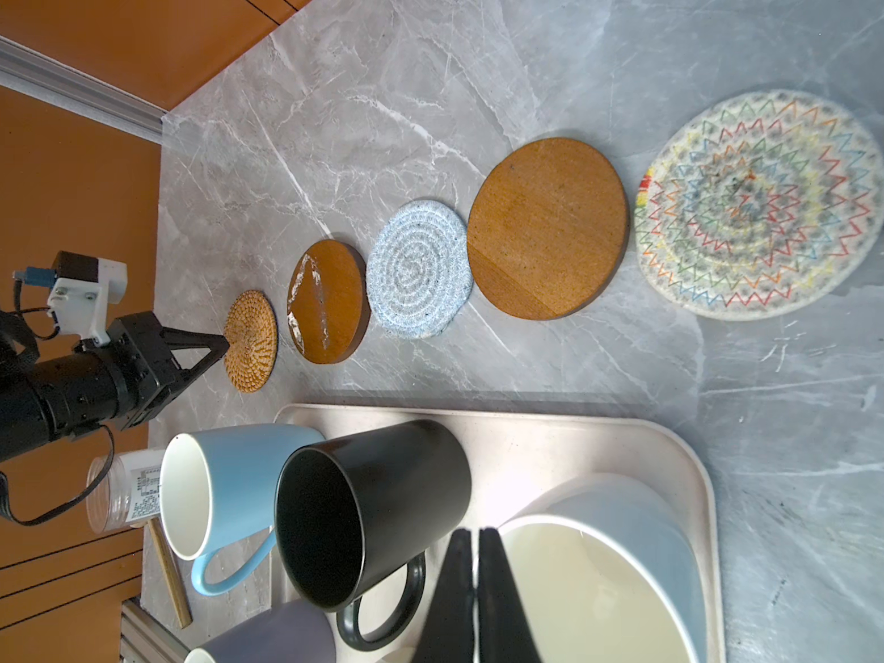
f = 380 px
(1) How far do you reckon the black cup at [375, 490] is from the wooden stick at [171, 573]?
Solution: 50.1 centimetres
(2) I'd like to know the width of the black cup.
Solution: 9.6 centimetres
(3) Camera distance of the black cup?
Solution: 20.4 centimetres
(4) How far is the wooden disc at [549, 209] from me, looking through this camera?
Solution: 24.0 centimetres
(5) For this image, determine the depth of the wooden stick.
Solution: 49.5 centimetres
